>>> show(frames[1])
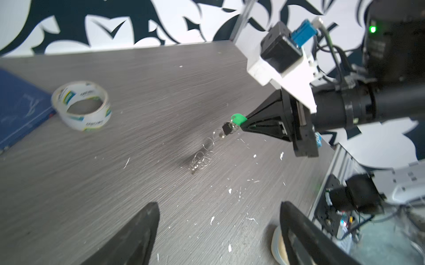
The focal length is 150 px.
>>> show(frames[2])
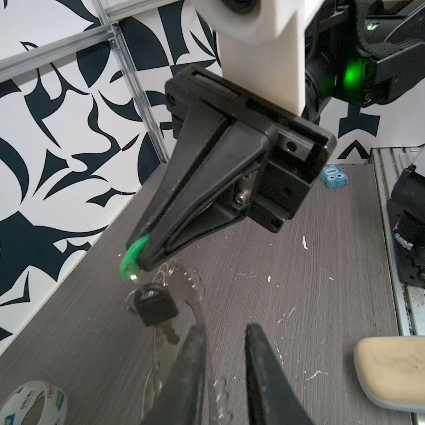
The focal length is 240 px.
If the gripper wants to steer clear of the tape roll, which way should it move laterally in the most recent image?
Right
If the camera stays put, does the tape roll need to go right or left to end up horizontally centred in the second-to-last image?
Right
